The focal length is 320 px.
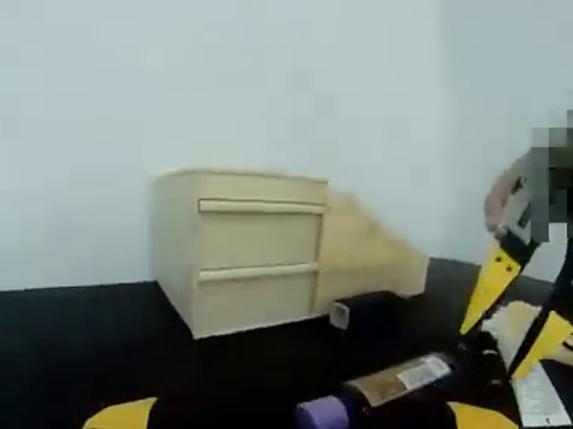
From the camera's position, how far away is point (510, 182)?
183mm

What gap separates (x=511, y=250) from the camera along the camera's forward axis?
6.30 inches

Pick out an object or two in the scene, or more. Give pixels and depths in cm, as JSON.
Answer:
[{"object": "cosmetic bottle", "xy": [376, 391], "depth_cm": 14.2}, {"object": "black bench", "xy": [31, 353], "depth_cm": 18.1}]

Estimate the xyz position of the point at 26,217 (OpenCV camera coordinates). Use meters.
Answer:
(-0.347, -0.012, 0.327)

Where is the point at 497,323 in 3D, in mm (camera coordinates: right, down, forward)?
(227, 108, 275)

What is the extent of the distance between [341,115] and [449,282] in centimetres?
37.6

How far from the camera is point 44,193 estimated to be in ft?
1.12

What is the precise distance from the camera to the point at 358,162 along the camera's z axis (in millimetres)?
642

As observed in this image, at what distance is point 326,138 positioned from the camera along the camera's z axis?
594 mm

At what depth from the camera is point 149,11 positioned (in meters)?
0.39

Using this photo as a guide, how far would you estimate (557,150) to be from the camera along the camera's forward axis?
0.15 m

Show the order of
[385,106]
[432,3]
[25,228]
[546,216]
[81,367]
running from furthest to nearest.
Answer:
[432,3] → [385,106] → [25,228] → [81,367] → [546,216]

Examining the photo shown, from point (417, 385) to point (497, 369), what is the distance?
120mm

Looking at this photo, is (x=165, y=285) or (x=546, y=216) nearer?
(x=546, y=216)

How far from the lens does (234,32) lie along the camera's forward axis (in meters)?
0.47

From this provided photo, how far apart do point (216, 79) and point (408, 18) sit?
59.2 cm

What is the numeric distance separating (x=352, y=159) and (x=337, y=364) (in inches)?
18.57

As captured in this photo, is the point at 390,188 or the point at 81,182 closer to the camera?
the point at 81,182
